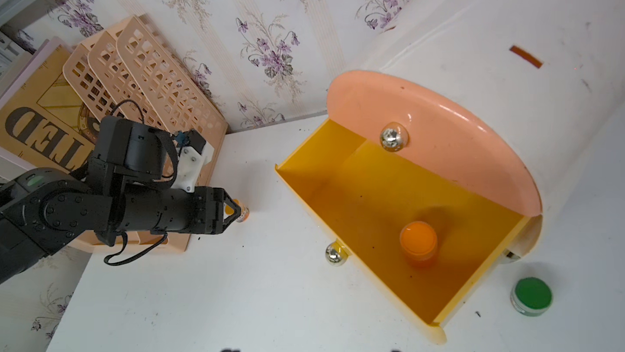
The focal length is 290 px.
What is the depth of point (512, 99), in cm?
19.0
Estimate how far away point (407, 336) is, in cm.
36.0
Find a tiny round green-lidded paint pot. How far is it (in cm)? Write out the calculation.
Position in the image: (531, 296)
Edges: (517, 310), (544, 283)
Apparent span = sqrt((544 - 517)**2 + (310 - 283)**2) = 38 px
True span ~ 3.8 cm
Depth = focal length * true span / apparent span = 290 * 3.8 / 38 = 29.0 cm
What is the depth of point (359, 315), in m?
0.395
